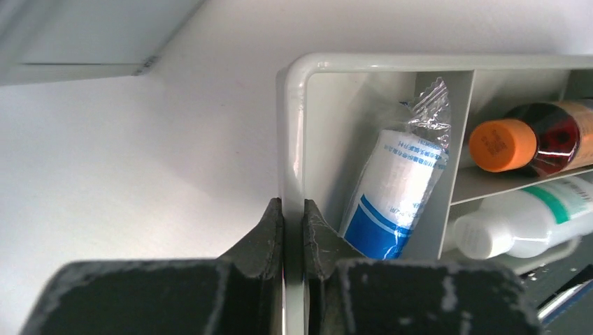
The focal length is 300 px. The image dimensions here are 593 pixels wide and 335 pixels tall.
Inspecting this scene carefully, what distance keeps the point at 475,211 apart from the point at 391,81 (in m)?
0.109

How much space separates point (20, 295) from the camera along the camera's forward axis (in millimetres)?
219

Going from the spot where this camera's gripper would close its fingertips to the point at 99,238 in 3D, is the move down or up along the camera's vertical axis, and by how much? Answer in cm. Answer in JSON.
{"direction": "down", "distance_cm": 3.1}

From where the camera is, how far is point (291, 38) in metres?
0.184

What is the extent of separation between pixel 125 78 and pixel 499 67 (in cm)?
19.8

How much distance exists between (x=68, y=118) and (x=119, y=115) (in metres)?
0.030

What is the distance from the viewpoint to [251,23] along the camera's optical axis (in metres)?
0.179

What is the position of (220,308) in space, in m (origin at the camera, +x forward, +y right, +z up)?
(0.031, -0.008, -0.014)

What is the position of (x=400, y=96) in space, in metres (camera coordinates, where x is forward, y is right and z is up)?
(0.169, 0.057, 0.041)

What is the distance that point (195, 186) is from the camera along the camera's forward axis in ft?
0.682

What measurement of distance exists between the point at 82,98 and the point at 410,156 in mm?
191

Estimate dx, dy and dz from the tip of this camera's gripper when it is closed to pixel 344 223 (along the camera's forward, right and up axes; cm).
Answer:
(1.0, 2.6, -1.1)

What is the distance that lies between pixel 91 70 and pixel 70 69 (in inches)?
0.59

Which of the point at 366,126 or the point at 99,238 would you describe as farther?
the point at 99,238

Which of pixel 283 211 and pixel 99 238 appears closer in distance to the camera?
pixel 283 211

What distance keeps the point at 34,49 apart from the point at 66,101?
121mm

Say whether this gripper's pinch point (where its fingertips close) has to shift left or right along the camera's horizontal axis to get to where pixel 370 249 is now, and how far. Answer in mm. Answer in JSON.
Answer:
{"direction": "right", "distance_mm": 37}

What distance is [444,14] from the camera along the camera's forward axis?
0.619ft

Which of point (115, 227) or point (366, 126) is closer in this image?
point (366, 126)

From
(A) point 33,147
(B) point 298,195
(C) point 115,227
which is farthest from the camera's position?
(C) point 115,227

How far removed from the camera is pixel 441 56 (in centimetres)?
11.7

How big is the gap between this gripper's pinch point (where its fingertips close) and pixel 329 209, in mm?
31

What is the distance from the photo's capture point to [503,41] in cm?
19.9

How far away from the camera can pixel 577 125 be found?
16.1 cm

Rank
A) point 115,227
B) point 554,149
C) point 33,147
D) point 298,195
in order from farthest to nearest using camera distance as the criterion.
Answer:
point 115,227
point 33,147
point 554,149
point 298,195

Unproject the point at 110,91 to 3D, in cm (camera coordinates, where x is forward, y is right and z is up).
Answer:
(18.2, -11.5, 4.8)

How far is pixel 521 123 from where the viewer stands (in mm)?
165
